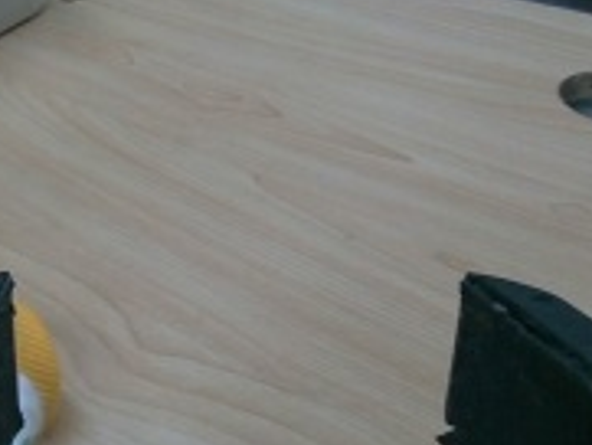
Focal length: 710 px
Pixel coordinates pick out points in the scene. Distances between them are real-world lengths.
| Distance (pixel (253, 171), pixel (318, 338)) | 10.3 centimeters |
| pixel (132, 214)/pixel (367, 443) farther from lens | pixel (132, 214) |
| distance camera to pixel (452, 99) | 39.2 centimeters |
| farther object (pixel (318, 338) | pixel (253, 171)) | pixel (253, 171) |
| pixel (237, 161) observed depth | 34.4 centimeters |
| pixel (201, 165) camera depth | 34.2 centimeters |
